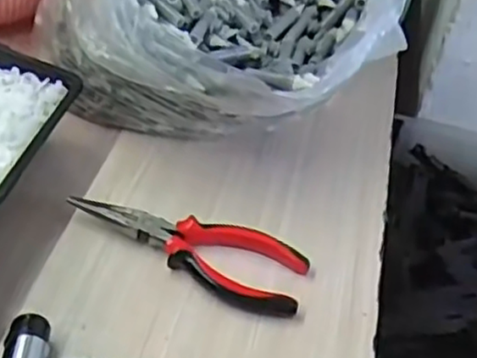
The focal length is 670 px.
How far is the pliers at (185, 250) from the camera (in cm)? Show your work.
Edges: (69, 196), (297, 310)
Real size parallel to the image plane ≈ 16.8 cm
Apparent size = √((297 − 69)² + (310 − 196)²) = 255 px
Depth = focal length × real size / apparent size = 670 × 16.8 / 255 = 44.1 cm
